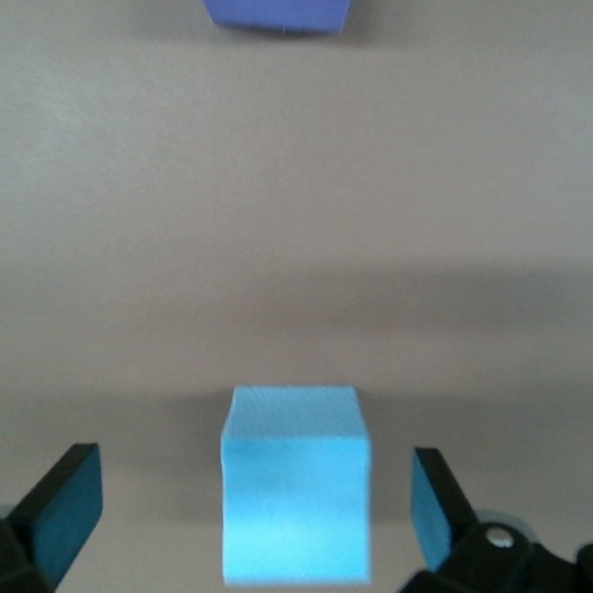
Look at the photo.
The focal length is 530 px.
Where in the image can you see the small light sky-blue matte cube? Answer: column 296, row 500
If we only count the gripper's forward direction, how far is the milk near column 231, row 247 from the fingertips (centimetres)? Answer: This photo doesn't show any milk.
